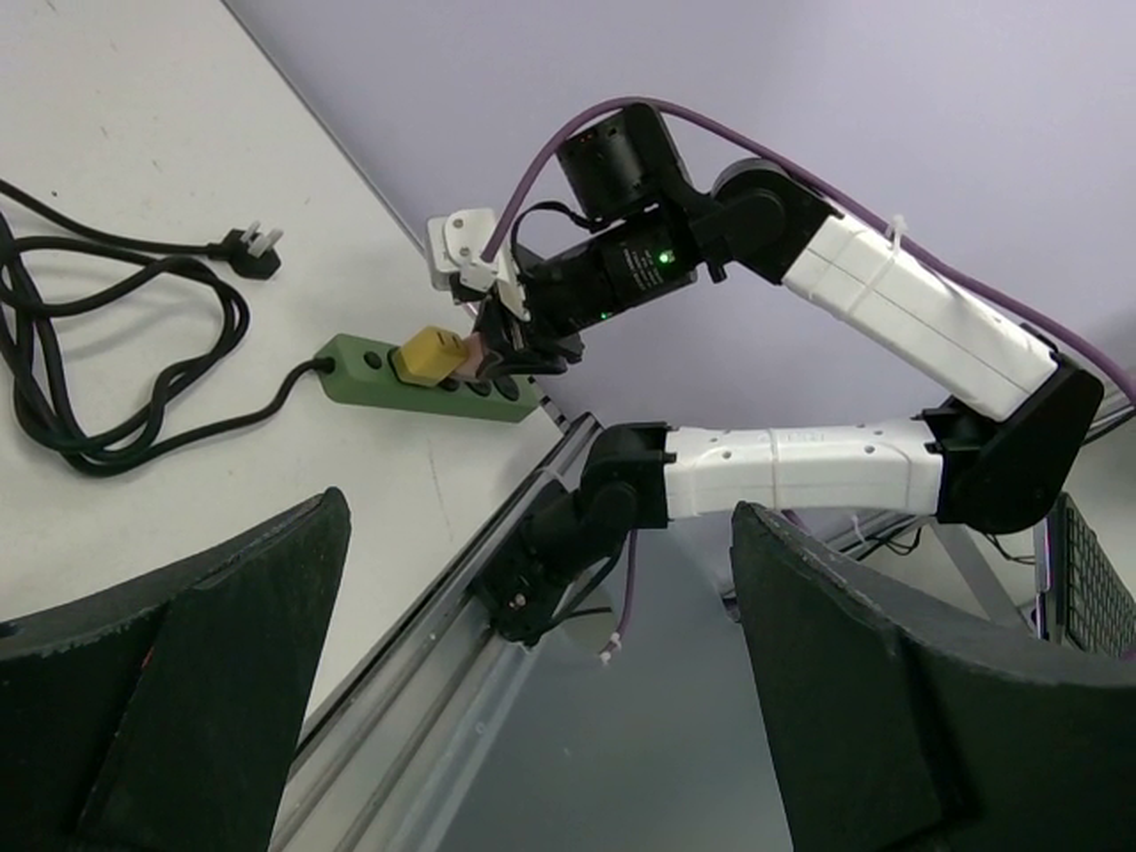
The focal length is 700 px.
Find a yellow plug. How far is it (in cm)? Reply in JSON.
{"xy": [432, 354], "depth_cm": 53.5}
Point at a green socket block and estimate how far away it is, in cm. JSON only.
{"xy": [364, 380], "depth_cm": 52.0}
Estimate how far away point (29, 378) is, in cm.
32.7
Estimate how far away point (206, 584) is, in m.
0.093
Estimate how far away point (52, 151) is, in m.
0.448
